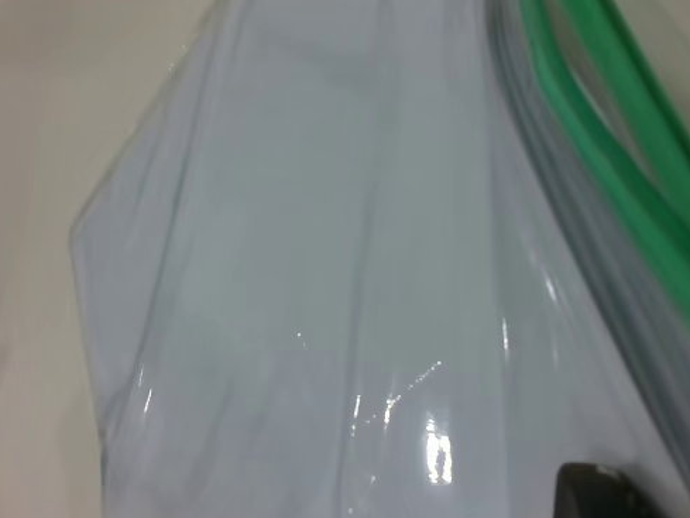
Input: So how far away from us is the surface at (247, 182) in this picture? I need it in centimeters. Round it. Spell it out.
Output: twenty-eight centimetres
Input: Which is the closer of the two, the bag at (337, 297) or the surface at (216, 112)?
Output: the bag at (337, 297)
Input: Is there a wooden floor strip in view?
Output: no
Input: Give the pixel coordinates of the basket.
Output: not in frame
